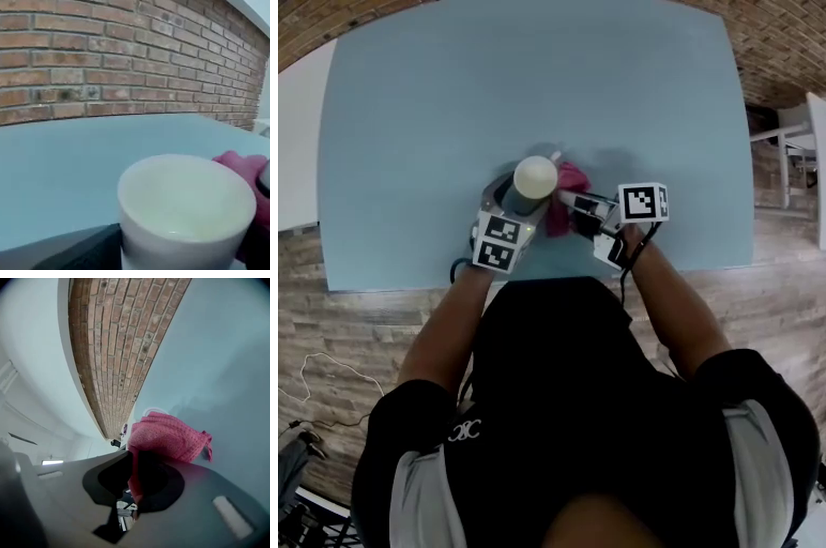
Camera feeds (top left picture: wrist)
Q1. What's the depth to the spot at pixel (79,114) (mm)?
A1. 533 millimetres

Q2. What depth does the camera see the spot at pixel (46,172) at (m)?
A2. 0.257 metres

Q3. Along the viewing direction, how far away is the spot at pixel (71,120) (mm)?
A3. 495 millimetres

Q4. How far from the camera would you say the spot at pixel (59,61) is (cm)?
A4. 45.7 centimetres

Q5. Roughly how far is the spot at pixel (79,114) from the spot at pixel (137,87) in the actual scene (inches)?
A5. 8.5 inches

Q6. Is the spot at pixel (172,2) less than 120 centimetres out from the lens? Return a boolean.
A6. true

